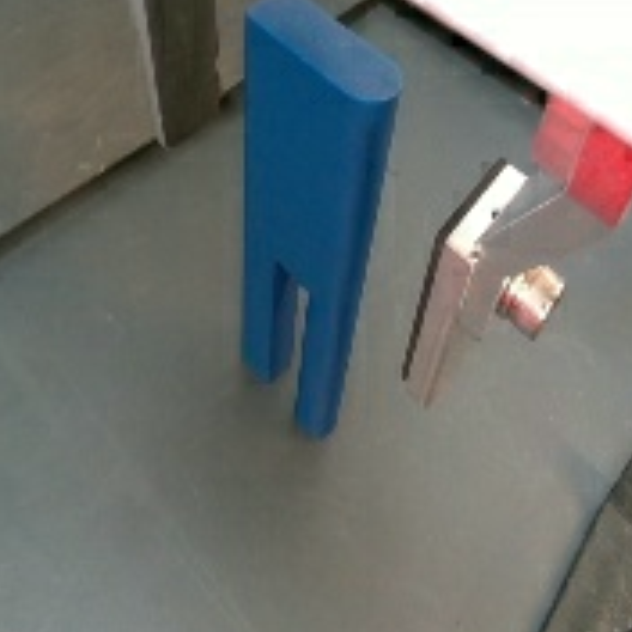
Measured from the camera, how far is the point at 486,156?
28.1 cm

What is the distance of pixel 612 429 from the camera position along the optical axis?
8.21 inches

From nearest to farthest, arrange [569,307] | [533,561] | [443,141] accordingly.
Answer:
[533,561]
[569,307]
[443,141]

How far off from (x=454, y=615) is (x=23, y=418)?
14.6 centimetres

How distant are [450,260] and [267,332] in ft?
0.276

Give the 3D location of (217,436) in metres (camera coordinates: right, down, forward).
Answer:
(-0.034, 0.031, 0.187)

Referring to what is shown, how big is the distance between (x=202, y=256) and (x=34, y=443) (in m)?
0.085

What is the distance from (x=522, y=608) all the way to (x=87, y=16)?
23.2 cm

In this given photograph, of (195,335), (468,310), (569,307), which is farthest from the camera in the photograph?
(569,307)

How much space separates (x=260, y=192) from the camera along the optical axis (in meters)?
0.152

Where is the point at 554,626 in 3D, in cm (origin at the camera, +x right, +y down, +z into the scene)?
(6.8, 6.6, 16.3)

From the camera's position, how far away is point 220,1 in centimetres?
26.9

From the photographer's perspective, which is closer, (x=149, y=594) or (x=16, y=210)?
(x=149, y=594)

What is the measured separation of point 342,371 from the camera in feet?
0.570

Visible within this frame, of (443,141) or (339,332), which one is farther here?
(443,141)

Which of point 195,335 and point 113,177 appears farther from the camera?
point 113,177

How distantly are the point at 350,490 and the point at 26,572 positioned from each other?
3.96 inches

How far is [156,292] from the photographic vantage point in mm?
215

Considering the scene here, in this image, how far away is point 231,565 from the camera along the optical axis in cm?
16.6

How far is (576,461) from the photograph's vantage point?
0.199 meters

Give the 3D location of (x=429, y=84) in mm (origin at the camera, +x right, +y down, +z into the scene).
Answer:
(60, -93, 308)

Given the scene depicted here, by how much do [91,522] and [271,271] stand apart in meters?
0.080

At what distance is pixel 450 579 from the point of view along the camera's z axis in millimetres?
173
